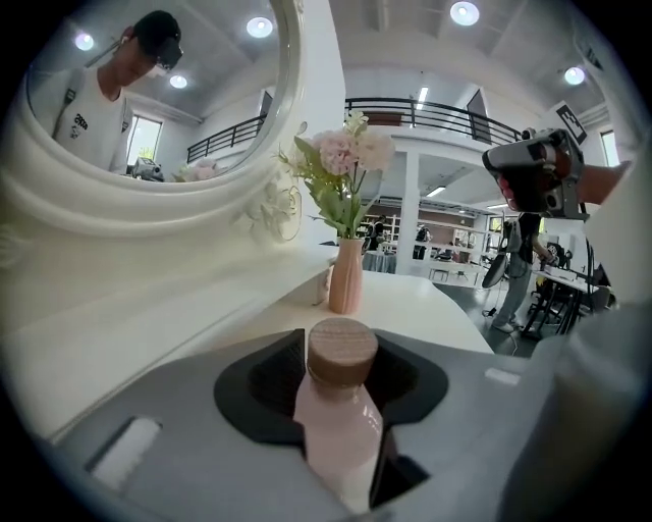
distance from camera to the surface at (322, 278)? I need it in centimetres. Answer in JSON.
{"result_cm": 29.2}
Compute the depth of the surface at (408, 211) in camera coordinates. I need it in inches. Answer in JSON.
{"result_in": 95.3}
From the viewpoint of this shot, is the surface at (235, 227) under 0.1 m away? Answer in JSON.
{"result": false}
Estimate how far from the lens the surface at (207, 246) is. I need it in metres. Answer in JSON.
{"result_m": 0.164}
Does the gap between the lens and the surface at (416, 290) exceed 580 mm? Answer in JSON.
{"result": false}
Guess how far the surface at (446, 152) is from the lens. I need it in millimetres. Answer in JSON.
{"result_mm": 2005}
